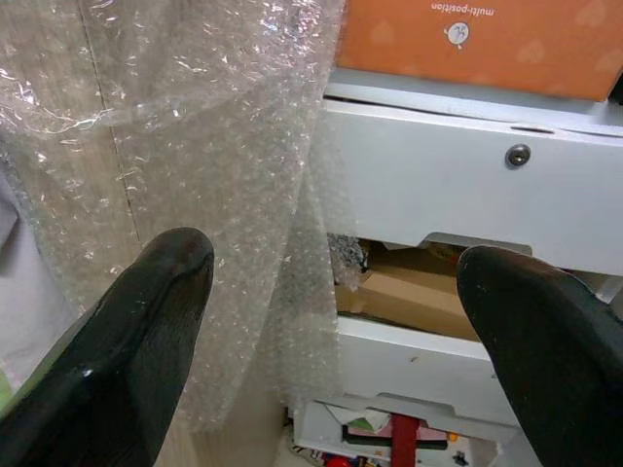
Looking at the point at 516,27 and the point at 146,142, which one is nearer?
the point at 146,142

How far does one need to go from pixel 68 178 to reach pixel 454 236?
363 mm

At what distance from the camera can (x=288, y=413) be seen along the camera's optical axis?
800 mm

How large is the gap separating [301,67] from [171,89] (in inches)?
2.96

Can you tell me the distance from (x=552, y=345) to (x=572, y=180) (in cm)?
35.2

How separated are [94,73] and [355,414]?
80.2 cm

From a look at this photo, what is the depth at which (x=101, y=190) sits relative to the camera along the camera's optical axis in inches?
5.57

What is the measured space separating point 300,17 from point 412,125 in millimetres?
178

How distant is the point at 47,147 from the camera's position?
0.408ft

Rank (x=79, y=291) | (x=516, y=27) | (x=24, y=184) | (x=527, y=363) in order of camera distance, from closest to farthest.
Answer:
(x=527, y=363) < (x=24, y=184) < (x=79, y=291) < (x=516, y=27)

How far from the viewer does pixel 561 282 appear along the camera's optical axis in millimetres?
71

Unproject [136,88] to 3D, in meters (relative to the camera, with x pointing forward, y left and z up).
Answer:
(0.137, 0.062, 0.051)

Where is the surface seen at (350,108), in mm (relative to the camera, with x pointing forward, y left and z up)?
(352, -32, 112)

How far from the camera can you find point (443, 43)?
325mm

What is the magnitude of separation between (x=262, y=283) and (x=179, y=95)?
0.12 m

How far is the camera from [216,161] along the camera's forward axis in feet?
0.58

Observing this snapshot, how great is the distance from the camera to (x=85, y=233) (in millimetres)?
146

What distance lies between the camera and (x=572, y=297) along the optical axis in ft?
0.22

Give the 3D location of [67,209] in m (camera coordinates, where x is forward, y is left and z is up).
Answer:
(0.139, 0.087, 0.009)

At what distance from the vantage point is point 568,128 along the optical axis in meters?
0.34

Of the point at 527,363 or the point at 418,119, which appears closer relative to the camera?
the point at 527,363

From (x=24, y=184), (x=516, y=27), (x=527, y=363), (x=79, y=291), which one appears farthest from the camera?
(x=516, y=27)

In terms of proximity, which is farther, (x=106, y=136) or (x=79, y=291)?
(x=79, y=291)
